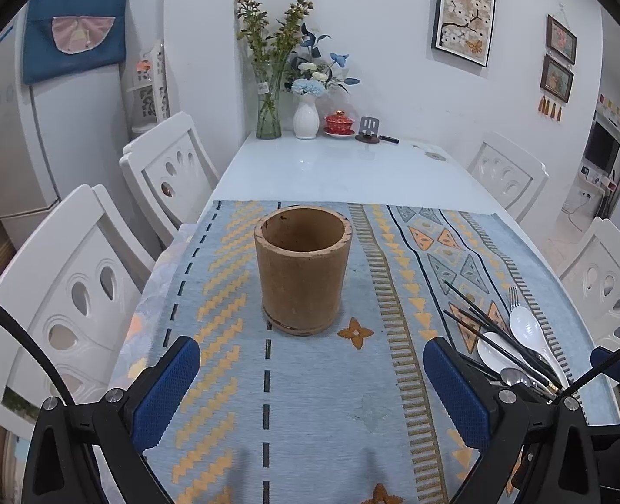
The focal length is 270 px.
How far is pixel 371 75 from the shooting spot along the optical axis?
840mm

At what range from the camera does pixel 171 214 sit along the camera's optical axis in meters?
0.548

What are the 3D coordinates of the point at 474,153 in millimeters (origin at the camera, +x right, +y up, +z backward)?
(678, 415, -903)

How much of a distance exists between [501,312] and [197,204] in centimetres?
72.3

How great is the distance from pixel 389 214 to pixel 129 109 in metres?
1.125

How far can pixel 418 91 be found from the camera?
871mm

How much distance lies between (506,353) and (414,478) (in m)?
0.202

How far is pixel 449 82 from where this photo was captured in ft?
2.709

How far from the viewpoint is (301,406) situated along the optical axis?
0.238 m

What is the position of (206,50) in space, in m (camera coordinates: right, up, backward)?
(-0.322, 0.635, -0.616)

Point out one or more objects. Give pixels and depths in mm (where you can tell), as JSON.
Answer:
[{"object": "phone stand", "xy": [369, 129], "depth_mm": 902}, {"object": "fridge", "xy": [30, 123]}, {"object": "white vase", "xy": [305, 118], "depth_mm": 858}, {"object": "red lidded cup", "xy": [340, 123], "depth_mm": 881}, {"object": "brown bamboo holder", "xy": [303, 271], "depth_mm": 239}]

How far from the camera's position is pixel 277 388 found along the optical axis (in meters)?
0.252

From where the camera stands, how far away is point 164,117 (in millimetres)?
730

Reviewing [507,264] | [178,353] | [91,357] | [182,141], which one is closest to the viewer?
[178,353]

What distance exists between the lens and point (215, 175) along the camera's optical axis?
0.789 metres

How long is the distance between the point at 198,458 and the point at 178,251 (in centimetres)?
32.3

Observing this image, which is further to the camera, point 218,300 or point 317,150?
point 317,150

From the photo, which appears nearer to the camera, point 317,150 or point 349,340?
point 349,340
